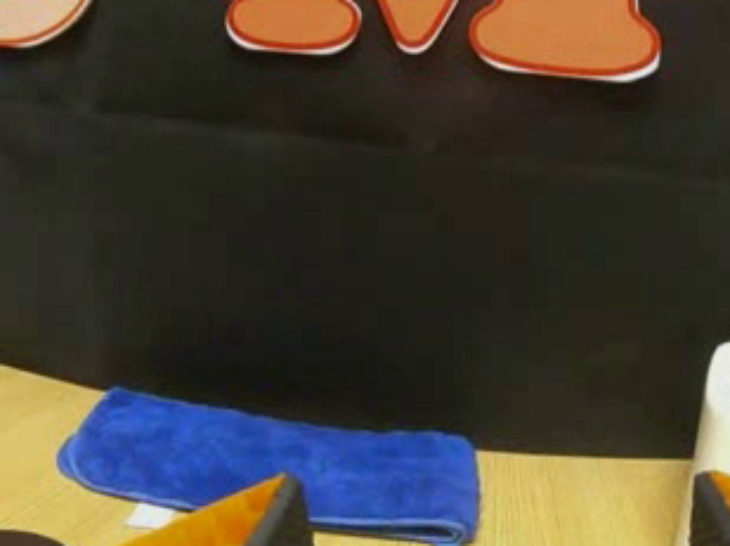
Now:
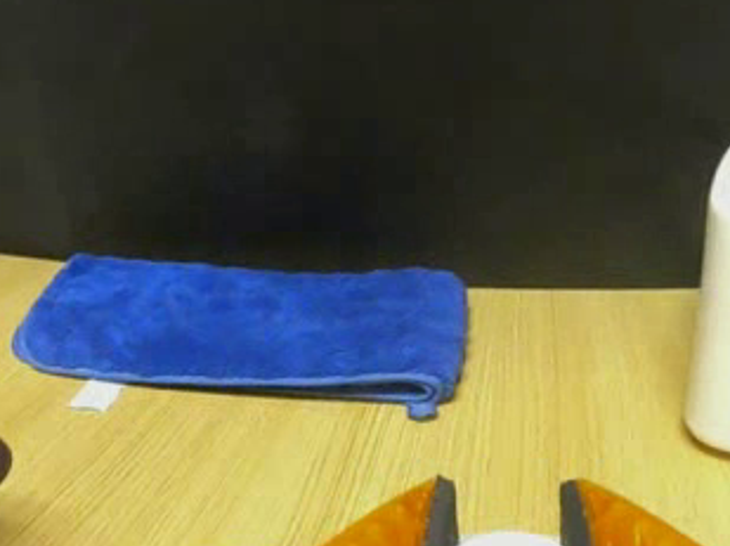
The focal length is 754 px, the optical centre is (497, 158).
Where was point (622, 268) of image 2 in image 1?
[615, 440]
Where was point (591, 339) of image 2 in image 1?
[587, 497]
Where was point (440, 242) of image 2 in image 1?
[452, 407]
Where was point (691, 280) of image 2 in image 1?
[681, 455]
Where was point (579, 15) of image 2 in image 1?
[598, 227]
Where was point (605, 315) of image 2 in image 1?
[598, 478]
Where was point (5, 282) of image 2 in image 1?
[38, 399]
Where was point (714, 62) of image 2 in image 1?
[708, 275]
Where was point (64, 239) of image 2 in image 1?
[96, 369]
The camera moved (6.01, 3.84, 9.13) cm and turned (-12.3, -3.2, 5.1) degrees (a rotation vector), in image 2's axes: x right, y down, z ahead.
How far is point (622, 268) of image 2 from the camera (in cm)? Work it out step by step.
Same point in image 1: (615, 440)
Lens distortion: too large to triangulate
Depth by eye: about 60.0 cm
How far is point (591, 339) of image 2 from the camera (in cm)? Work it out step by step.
Same point in image 1: (587, 497)
Lens distortion: too large to triangulate
Depth by eye: about 52.8 cm
